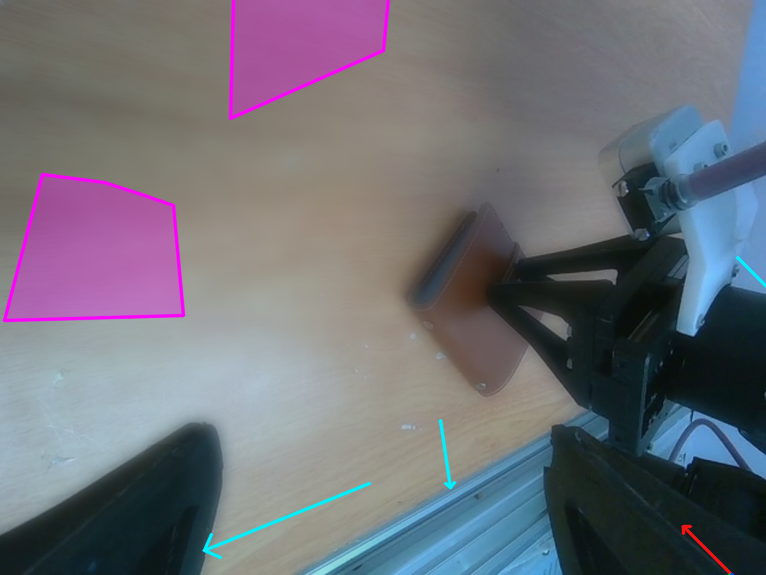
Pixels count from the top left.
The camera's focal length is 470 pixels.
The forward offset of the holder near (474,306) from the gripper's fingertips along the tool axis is 0.165 metres.
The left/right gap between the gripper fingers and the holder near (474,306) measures 0.051 metres right.
